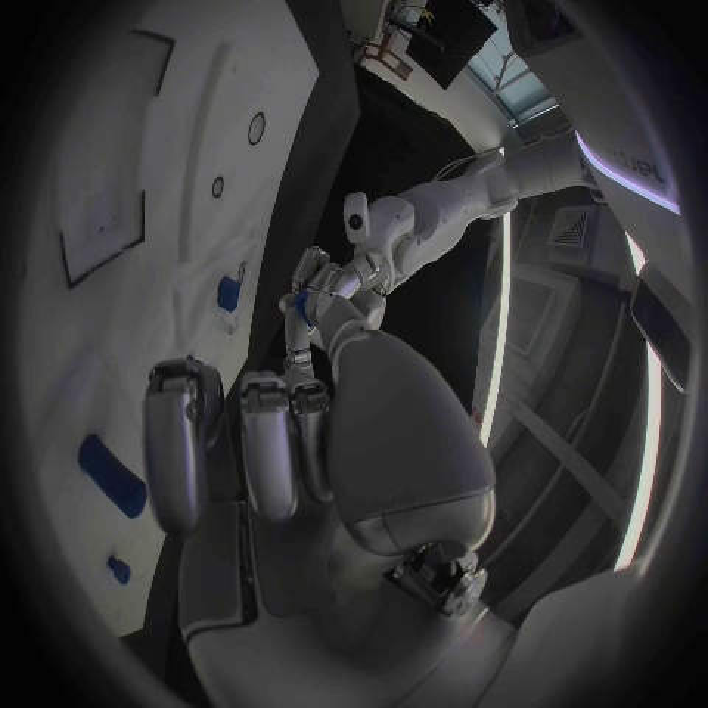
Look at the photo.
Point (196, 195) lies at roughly 87 mm from the camera.
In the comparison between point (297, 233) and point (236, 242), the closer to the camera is point (236, 242).
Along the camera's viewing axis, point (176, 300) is 110 mm out.
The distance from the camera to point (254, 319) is 339 mm.
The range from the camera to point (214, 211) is 112 mm.
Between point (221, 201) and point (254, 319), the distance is 242 mm.
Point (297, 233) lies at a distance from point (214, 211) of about 325 mm.
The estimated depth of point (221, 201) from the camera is 115 mm.
